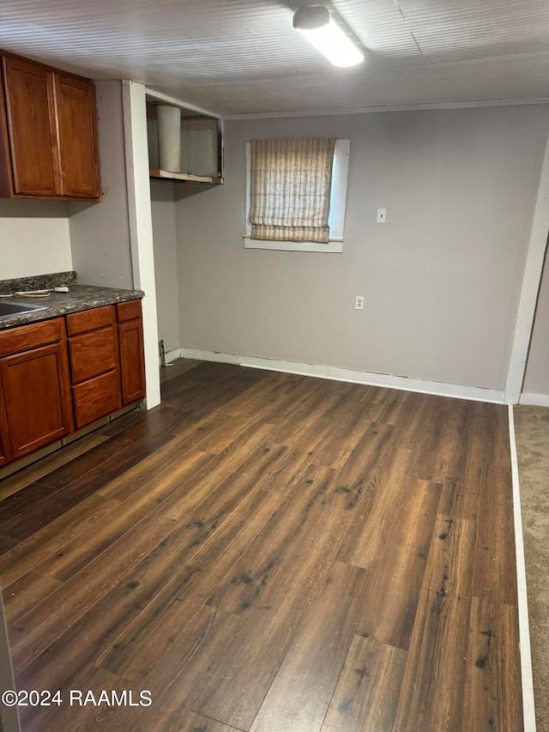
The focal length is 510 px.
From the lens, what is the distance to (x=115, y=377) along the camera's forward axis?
3393 mm

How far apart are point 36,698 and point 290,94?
3.60 meters

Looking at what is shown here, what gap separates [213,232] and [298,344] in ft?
4.26

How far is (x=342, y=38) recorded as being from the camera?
2.16 meters

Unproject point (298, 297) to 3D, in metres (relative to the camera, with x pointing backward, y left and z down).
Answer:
(-4.54, -0.21, -0.62)

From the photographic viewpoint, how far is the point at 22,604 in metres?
1.91

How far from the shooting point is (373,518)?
249 cm

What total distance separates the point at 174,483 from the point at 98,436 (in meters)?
0.84

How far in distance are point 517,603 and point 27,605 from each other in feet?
6.12

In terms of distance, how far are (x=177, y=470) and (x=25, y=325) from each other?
114 cm

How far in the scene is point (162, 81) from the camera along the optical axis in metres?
3.25

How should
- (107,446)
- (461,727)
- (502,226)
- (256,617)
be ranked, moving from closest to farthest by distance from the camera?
(461,727) < (256,617) < (107,446) < (502,226)

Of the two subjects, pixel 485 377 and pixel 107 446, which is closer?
pixel 107 446

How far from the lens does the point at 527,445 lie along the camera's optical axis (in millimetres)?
3301

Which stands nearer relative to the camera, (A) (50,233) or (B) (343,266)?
(A) (50,233)

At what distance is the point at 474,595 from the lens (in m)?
2.00

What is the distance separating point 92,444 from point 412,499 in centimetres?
196

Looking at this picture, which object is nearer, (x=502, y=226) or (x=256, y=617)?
(x=256, y=617)

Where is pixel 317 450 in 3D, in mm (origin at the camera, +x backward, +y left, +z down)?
(-3195, -273, 530)

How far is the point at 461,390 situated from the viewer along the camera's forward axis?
13.6 ft

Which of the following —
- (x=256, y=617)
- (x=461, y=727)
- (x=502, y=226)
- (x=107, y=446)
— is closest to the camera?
(x=461, y=727)

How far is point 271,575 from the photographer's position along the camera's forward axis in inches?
82.4

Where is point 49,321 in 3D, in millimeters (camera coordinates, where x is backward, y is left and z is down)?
(-2820, 1253, -248)
